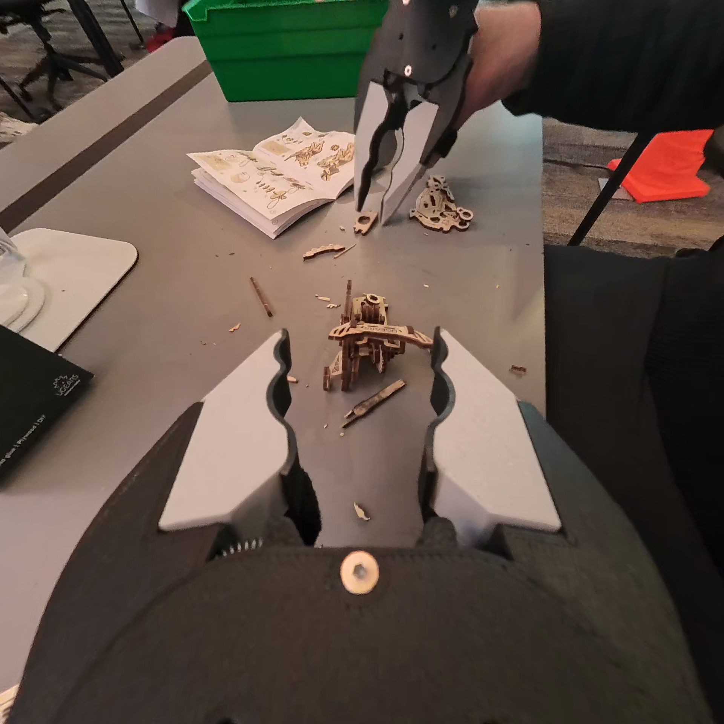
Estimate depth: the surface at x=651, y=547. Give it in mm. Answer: 164 millimeters
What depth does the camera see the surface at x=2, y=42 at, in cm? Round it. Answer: 305 centimeters
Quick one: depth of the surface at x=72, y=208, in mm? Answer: 364 millimeters
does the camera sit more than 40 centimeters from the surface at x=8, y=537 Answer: no
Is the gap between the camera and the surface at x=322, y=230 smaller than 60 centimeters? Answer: yes
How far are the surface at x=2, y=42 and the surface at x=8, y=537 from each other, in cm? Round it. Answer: 553 centimeters
